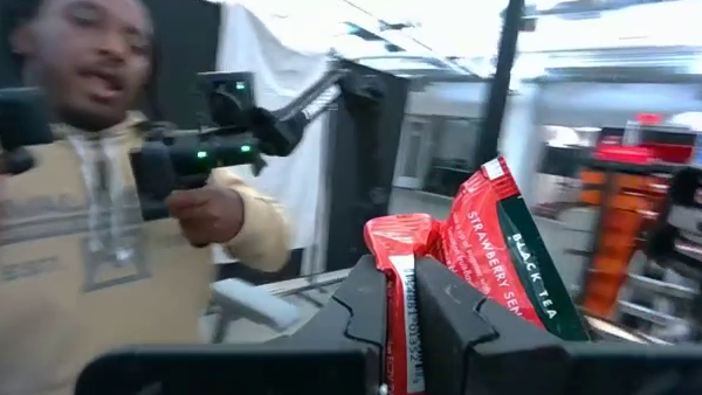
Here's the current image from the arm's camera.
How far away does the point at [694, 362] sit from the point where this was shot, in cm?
3.3 cm.
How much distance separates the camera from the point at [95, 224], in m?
0.480 m.
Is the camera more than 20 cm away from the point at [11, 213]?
Yep.
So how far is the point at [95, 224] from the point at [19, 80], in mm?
213 mm.
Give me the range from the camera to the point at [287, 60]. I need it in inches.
88.9 in.
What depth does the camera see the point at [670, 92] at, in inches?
132.1 in.
